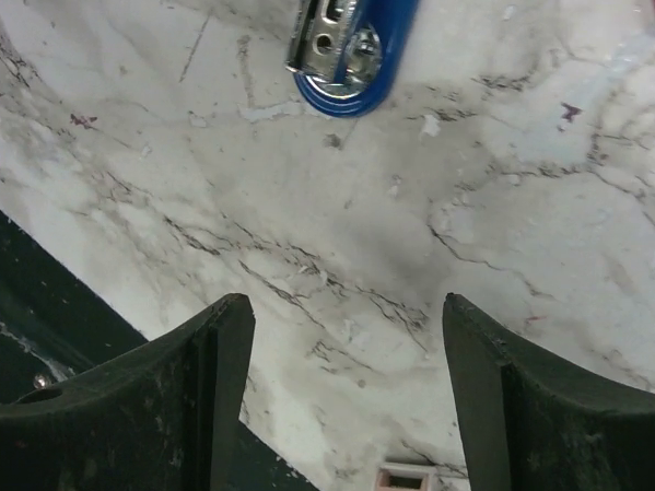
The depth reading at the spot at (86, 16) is 19.9 cm.
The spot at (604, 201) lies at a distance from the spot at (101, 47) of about 20.5 cm.
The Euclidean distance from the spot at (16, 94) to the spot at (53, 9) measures 4.5 cm.
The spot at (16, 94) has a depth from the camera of 22.4 cm.
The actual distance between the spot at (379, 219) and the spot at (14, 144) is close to 18.0 cm.
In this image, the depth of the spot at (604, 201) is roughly 15.7 cm.
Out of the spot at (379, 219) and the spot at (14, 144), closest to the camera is the spot at (379, 219).
